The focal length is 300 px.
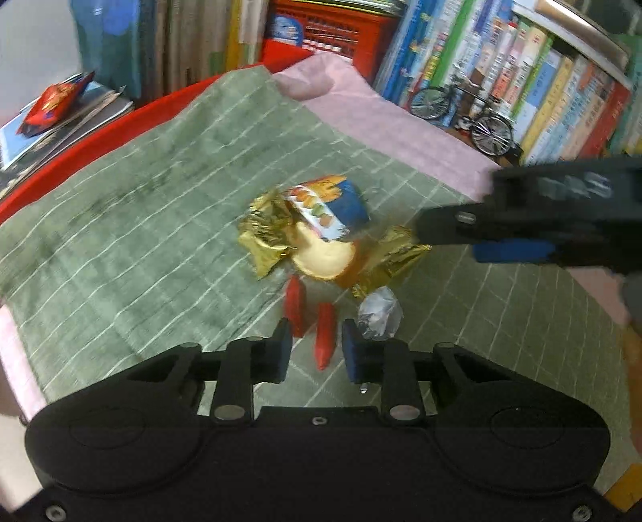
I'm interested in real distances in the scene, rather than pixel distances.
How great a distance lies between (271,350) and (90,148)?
27.7cm

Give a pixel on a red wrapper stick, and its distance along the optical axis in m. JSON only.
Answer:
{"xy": [325, 336], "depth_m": 0.191}

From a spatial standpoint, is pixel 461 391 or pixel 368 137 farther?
pixel 368 137

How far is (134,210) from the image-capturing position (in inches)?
8.63

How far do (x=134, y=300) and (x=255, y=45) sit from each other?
1.525 ft

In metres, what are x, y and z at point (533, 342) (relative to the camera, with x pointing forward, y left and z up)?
(0.210, -0.192, -0.079)

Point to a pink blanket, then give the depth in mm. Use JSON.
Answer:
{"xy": [401, 129], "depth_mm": 378}

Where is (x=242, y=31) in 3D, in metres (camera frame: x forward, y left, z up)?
(0.387, 0.126, 0.371)

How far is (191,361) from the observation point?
8.0cm

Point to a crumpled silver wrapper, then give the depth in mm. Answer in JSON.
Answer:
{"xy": [380, 314], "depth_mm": 184}

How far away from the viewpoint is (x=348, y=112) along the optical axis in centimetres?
38.0

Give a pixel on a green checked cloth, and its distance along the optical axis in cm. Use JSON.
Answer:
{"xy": [133, 225], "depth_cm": 21.6}

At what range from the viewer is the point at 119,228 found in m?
0.210

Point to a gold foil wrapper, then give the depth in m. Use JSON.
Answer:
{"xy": [265, 233], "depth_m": 0.209}

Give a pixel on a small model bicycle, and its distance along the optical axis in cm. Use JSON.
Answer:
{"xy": [464, 121], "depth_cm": 39.5}

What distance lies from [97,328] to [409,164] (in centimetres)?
34.3

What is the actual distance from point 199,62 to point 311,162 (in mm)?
282

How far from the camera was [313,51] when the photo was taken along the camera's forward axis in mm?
424

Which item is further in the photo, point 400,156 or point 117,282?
point 400,156

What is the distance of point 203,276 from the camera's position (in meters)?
0.204

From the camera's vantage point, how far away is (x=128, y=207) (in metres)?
0.217

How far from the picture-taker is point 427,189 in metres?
0.302

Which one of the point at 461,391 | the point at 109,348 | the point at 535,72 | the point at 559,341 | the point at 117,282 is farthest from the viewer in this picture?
the point at 535,72
